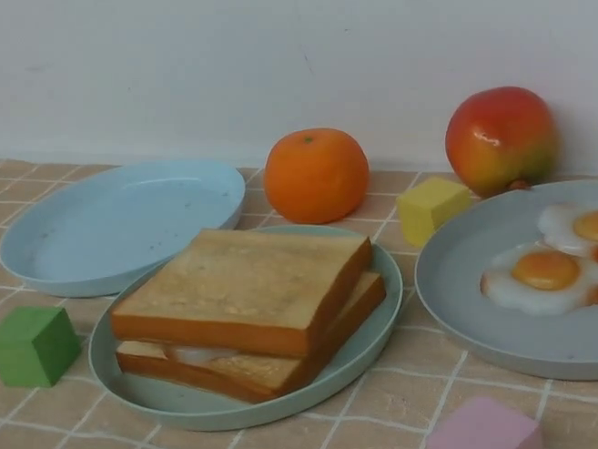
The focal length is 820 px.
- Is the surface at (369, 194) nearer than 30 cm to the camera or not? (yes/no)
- No
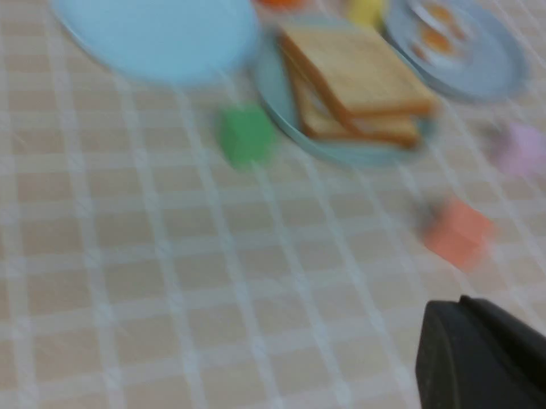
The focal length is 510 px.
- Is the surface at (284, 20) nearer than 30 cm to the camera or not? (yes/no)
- No
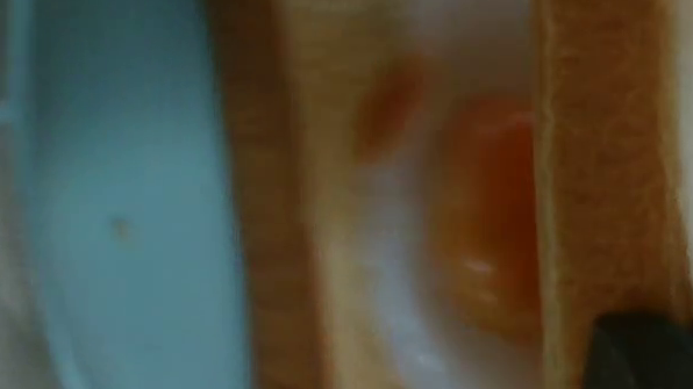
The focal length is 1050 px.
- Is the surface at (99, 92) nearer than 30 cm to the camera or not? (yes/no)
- Yes
